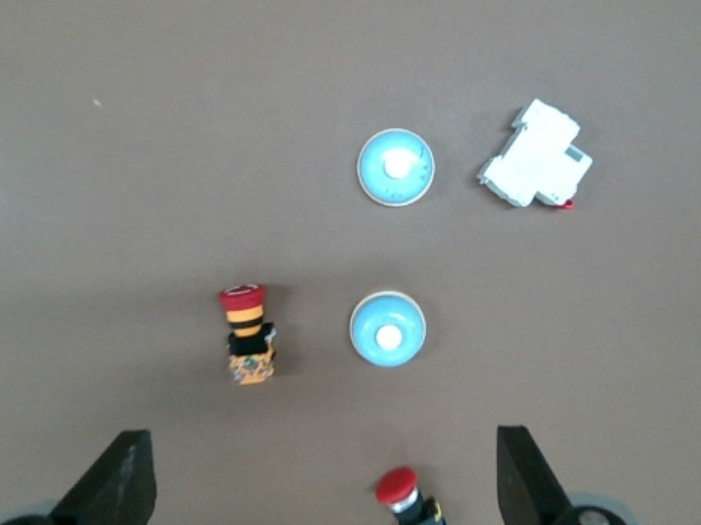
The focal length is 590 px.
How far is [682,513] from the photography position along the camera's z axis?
1.690ft

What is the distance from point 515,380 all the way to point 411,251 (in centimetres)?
14.4

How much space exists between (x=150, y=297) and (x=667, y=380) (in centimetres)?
45.1

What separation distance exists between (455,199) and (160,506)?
37.0cm

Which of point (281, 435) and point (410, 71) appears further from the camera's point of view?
point (281, 435)

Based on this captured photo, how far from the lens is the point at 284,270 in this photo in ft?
1.648

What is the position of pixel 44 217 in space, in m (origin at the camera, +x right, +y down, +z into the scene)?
(-0.262, -0.039, 0.502)

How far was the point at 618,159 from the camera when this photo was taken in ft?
1.585

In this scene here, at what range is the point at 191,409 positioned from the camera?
0.517 metres

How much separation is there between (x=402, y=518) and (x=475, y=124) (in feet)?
1.103

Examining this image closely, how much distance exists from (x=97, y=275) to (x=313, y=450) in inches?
9.44

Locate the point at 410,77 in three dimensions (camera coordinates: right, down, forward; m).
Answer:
(0.050, -0.156, 0.482)

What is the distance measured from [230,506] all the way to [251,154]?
30.7 centimetres

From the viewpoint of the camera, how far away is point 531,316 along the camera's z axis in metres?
0.500

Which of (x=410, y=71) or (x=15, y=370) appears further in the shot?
(x=15, y=370)

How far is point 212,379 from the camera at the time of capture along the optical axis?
0.513m

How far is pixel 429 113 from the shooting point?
0.485 metres

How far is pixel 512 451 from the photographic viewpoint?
0.136 meters

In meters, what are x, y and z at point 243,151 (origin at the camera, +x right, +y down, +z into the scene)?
(-0.090, -0.094, 0.492)

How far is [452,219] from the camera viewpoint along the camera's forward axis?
1.621 ft

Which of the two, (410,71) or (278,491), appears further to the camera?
(278,491)
